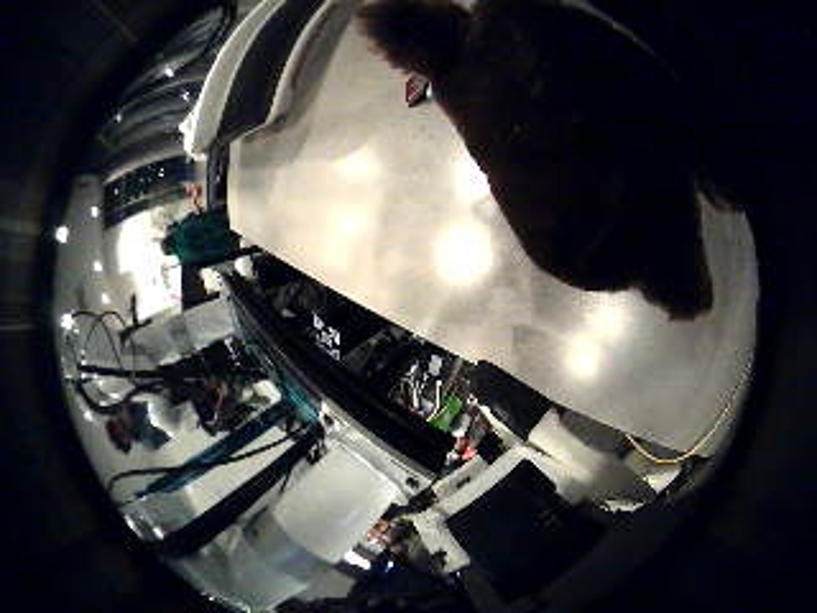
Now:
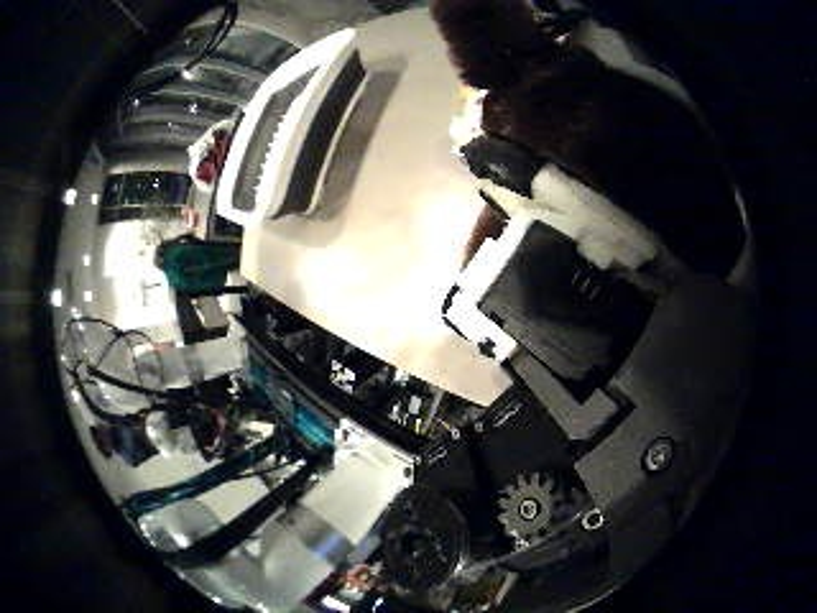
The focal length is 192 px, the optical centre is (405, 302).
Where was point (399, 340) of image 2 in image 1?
[397, 282]
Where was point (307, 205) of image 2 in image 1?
[267, 113]
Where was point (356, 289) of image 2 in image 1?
[330, 207]
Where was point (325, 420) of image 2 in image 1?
[309, 397]
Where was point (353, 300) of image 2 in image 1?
[328, 224]
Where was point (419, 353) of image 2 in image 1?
[433, 304]
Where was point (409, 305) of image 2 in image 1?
[411, 214]
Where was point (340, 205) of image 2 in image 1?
[310, 102]
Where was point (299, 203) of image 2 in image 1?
[254, 111]
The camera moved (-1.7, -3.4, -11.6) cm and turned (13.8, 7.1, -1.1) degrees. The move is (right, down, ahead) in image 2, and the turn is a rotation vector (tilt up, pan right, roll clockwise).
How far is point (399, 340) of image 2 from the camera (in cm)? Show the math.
Same point in image 1: (397, 282)
Lens distortion: small
With the camera's turn undone = (397, 282) rotated by (-13.8, -7.1, 1.1) degrees = (373, 328)
Shift in x = 373 - 399 = -26 px
Pixels from centre = 373 - 405 = -32 px
Depth = (focal length * move right - pixels from centre * move ahead) / shift = (192 * (-1.7) - (-32) * (-11.6)) / (-26) = (-326.4 - 371.2) / (-26) = -697.6 / (-26) = 26.8 cm
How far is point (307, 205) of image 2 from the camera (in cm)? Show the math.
Same point in image 1: (267, 113)
Lens distortion: too large to triangulate
Estimated depth ~ 27.4 cm
